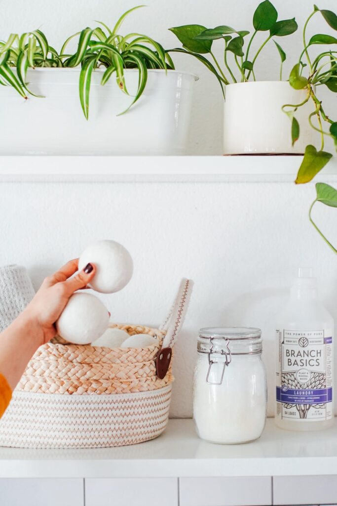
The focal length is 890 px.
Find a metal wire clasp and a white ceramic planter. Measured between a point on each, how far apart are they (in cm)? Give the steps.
Metal wire clasp: at (215, 361), depth ≈ 130.1 cm
White ceramic planter: at (264, 119), depth ≈ 125.8 cm
Gap across the image ≈ 35.5 cm
Depth gap = 130.1 − 125.8 = 4.3 cm
Distance = √(gap across the image² + depth gap²) = √(35.5² + 4.3²) = 35.8 cm
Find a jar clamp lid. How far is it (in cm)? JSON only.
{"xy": [228, 345], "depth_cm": 129.7}
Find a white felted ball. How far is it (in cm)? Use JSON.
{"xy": [108, 266], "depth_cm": 121.7}
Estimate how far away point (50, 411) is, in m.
1.27
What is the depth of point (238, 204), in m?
1.47
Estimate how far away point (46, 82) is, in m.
1.25
